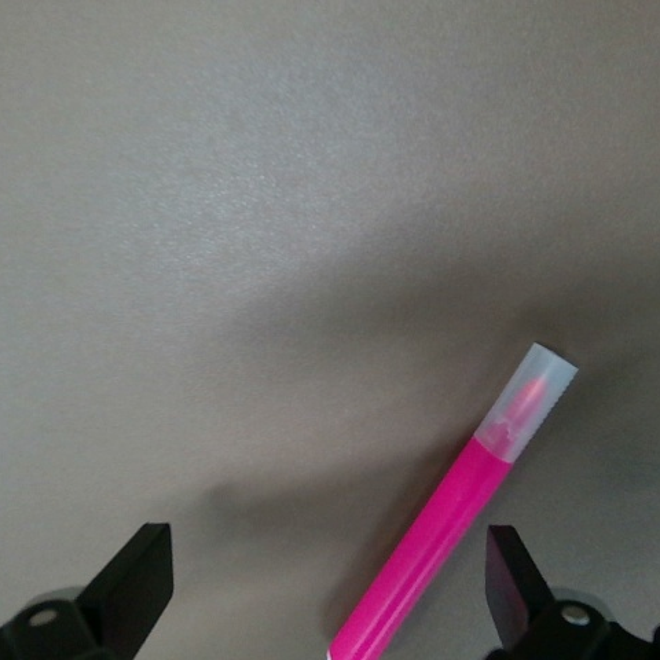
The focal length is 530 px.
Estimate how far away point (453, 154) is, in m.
0.153
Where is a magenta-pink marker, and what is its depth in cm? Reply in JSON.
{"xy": [545, 374], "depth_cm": 15.9}
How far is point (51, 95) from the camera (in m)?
0.154
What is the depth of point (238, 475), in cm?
17.4
